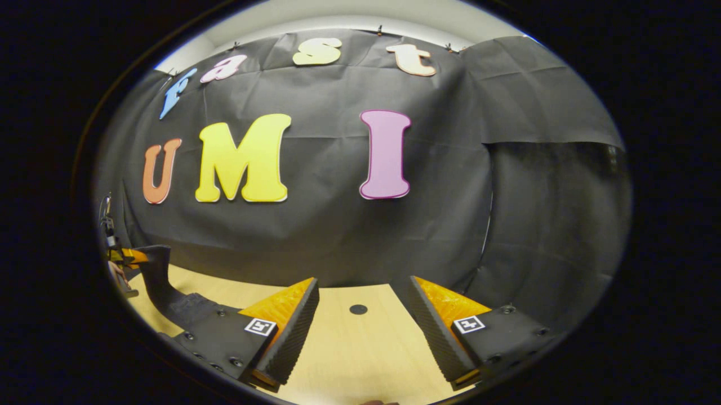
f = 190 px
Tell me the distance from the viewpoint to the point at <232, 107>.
Around 47.0 centimeters.
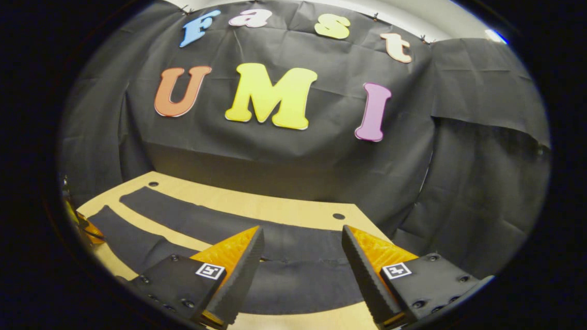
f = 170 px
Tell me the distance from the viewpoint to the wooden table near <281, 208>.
Around 68.4 centimeters.
